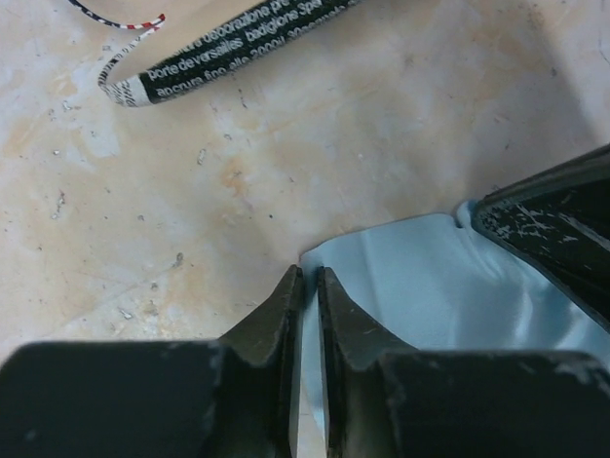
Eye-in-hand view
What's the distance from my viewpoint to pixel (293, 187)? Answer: 0.152 m
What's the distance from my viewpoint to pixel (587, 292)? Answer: 0.114 m
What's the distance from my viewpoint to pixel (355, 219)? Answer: 0.152 m
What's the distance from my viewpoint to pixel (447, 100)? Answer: 0.149 m
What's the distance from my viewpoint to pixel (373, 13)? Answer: 0.148 m
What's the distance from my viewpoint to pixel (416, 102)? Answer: 0.149 m
